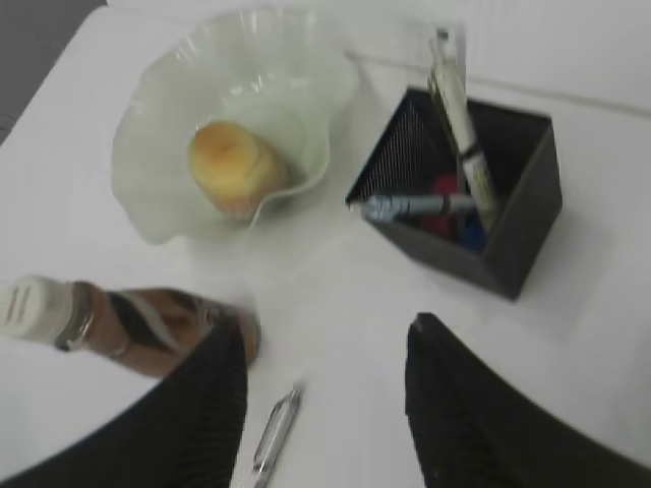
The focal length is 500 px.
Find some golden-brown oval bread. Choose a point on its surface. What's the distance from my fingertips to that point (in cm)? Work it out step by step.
Where the fingertips would meet: at (322, 329), depth ≈ 12.1 cm
Golden-brown oval bread: at (236, 162), depth ≈ 33.2 cm
Forward = object depth − fingertip depth = 33.2 − 12.1 = 21.1 cm
Right of the fingertips ≈ -5.9 cm
Down from the fingertips ≈ -6.7 cm
Total distance = √(forward² + right² + down²) = √(21.1² + (-5.9)² + (-6.7)²) = 22.9 cm
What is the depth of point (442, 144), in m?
0.29
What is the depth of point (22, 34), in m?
0.96
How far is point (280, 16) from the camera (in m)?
0.41
